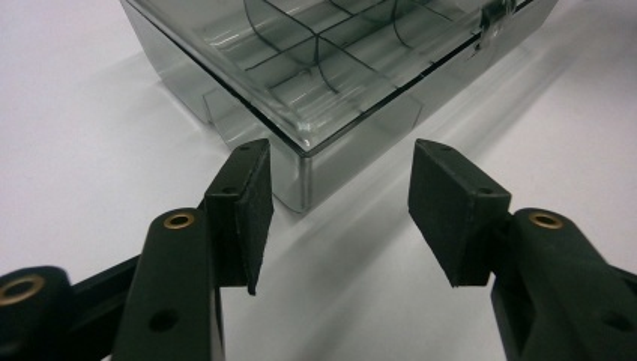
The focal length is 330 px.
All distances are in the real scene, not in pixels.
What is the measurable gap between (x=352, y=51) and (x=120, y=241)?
14.4 cm

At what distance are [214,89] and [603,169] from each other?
6.63 inches

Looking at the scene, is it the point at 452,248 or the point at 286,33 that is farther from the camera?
the point at 286,33

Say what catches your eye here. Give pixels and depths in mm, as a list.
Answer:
- box [331, 83]: 167 mm

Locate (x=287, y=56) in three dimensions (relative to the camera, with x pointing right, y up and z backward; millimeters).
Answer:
(-17, 67, -175)

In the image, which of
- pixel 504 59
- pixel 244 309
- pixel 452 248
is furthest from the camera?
pixel 504 59

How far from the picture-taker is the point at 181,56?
0.119m

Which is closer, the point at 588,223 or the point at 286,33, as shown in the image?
the point at 588,223

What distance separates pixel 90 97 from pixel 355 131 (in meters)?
0.146

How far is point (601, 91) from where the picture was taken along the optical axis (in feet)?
0.571

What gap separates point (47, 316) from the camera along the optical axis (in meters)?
0.043

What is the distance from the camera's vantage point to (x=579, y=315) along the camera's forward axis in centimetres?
4.1

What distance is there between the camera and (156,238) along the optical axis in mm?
54

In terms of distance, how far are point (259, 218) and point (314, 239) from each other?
0.174 feet

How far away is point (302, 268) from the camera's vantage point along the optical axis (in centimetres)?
11.7

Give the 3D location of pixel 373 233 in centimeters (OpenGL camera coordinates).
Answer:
(2.1, -2.0, -12.5)

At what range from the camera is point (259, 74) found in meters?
0.173

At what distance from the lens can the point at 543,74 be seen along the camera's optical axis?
0.594 feet
